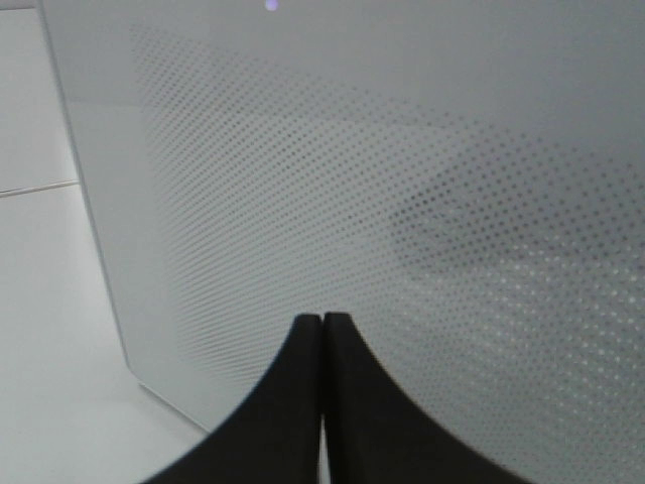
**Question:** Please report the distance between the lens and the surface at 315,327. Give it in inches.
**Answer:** 4.3 in

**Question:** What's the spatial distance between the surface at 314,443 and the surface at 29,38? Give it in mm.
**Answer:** 995 mm

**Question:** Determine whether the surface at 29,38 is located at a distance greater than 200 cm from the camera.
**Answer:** nope

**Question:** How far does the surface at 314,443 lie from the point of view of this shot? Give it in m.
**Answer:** 0.070 m

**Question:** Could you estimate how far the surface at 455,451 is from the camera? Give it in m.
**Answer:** 0.065 m

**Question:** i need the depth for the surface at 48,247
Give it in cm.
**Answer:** 42.7 cm

